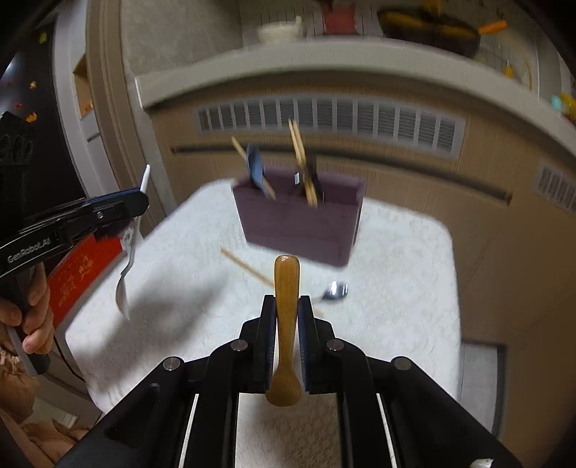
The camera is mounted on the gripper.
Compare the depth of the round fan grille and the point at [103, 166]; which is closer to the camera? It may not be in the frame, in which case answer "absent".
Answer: absent
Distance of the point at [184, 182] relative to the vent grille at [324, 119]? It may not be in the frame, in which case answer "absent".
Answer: around 49.7 cm
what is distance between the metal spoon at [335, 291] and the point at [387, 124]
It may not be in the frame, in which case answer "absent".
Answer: around 29.8 cm
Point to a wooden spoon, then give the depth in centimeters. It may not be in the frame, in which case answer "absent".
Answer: [286, 288], 10.9 cm
